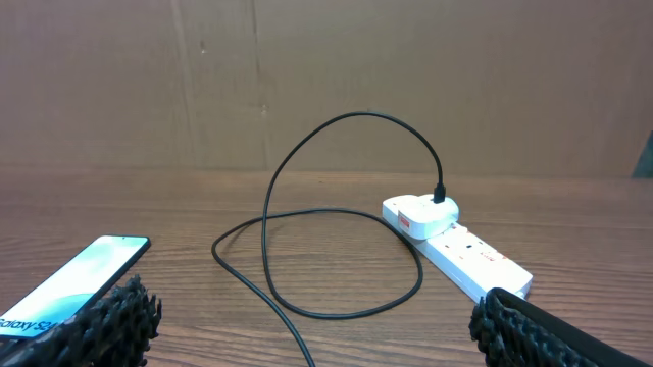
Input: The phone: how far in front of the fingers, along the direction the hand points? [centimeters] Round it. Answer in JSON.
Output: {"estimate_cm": 22}
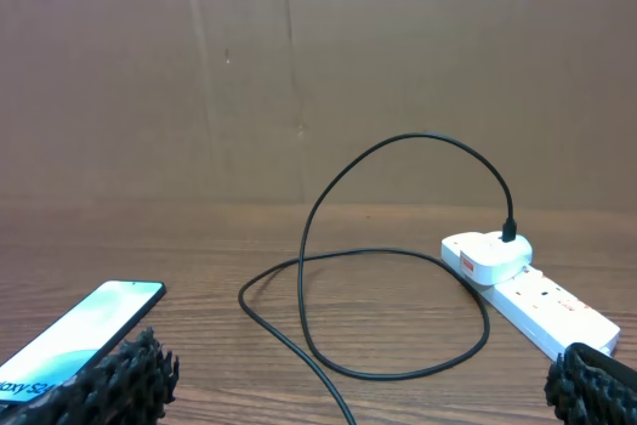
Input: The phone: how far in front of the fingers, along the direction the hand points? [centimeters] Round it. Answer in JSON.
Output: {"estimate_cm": 20}
